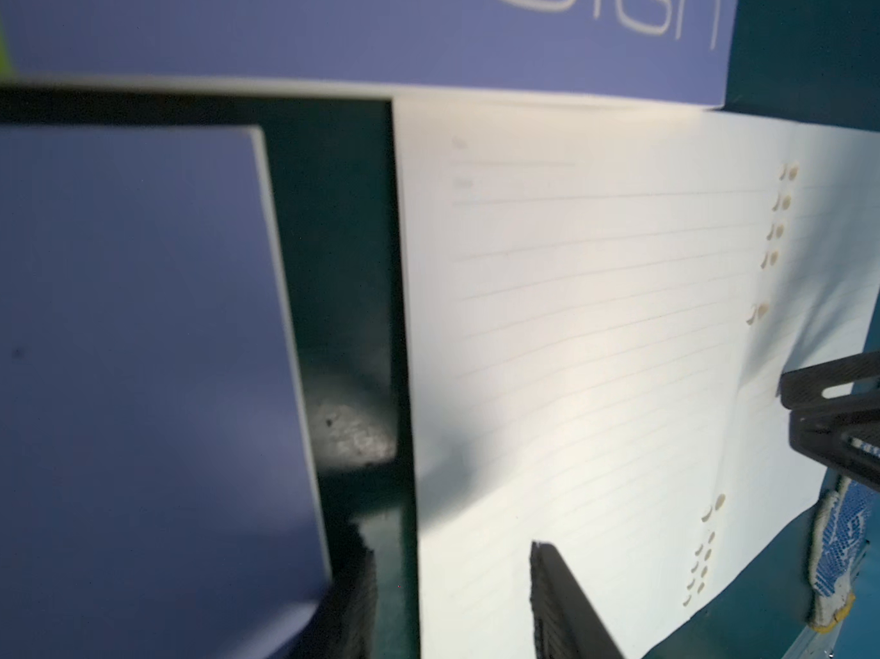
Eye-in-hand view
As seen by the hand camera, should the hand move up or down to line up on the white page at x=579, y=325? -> up
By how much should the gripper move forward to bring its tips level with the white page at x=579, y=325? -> approx. 34 millimetres
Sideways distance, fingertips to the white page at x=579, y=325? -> right 32 millimetres
